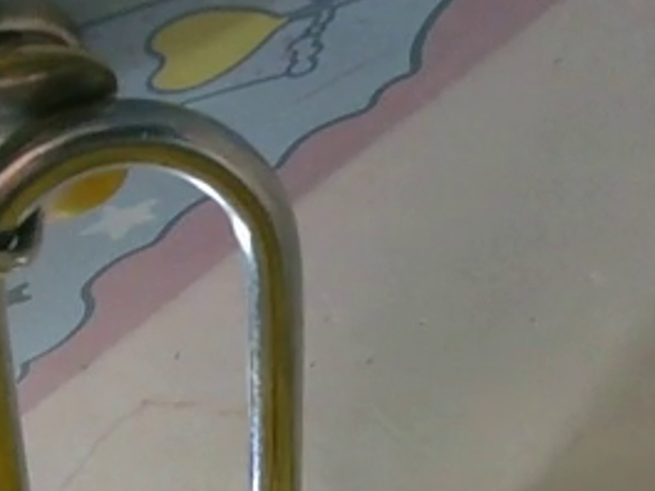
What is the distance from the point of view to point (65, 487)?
0.403 feet

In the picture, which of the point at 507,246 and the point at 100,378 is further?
the point at 100,378

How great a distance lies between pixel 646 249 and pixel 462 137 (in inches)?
0.74

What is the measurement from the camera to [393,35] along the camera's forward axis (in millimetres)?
78

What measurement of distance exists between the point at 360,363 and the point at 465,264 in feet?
0.049

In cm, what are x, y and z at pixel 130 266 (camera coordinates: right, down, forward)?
(-2.0, 0.2, 10.0)

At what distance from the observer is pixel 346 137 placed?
0.298 feet

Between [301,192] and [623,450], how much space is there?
3.9cm

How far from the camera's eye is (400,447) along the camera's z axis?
91mm

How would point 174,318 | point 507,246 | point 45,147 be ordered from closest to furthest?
point 45,147 < point 507,246 < point 174,318

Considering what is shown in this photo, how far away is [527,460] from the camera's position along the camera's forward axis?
0.274 ft

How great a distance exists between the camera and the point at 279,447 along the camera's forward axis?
7.8 cm

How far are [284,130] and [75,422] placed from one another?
0.185 feet

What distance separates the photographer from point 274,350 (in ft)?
0.243

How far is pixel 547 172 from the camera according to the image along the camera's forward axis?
82 millimetres

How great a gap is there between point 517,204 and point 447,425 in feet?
0.068

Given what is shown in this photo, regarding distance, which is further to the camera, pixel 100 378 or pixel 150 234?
pixel 100 378

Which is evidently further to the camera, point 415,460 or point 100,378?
point 100,378

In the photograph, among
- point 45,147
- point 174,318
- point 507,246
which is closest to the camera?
point 45,147

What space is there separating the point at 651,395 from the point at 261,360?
30 mm

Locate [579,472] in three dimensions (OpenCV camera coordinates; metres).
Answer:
(0.021, 0.019, 0.080)

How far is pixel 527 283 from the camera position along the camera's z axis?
0.274 ft

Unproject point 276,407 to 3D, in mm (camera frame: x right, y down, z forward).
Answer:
(-4, 13, 77)
